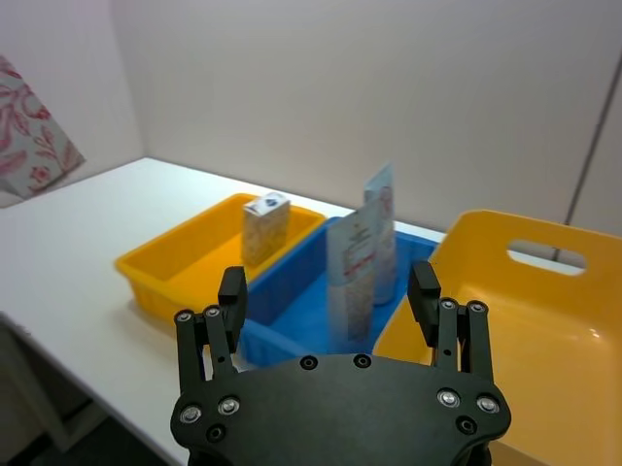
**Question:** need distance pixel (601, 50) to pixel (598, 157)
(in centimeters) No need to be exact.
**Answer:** That's roughly 13 centimeters.

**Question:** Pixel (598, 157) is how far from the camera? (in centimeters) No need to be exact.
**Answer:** About 49 centimeters from the camera.

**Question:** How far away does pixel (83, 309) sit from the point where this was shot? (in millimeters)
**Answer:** It's 514 millimeters away.

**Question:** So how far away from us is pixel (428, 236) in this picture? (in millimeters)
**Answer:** That's 655 millimeters.

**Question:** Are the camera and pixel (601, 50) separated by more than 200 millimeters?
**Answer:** Yes.

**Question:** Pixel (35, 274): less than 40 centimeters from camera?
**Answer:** No.

